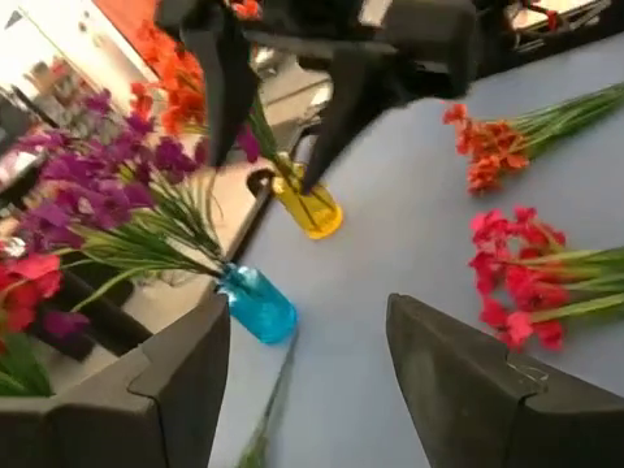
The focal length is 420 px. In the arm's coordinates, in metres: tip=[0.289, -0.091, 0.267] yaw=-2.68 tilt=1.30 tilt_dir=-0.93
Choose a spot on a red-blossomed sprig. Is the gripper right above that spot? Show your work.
Red-blossomed sprig: pixel (560, 285)
Where the gripper would land: below the image
Error right in the image ≈ 0.107 m
Error up in the image ≈ 0.163 m
Image right, in the arm's axes = (cos(yaw), sin(yaw)) = (cos(-2.68), sin(-2.68)) = (-0.895, -0.445)
Image up, in the arm's axes = (-sin(yaw), cos(yaw)) = (0.445, -0.895)
Move = error right × image right + error up × image up = 0.107 × (-0.895, -0.445) + 0.163 × (0.445, -0.895) = (-0.023, -0.194) m
New position = tip + move = (0.289, -0.091) + (-0.023, -0.194) = (0.266, -0.285) m
Distance to move = √((-0.023)² + (-0.194)²) = 0.195 m
Lined up (within 0.02 m)? 0.195 ≥ 0.02, so no
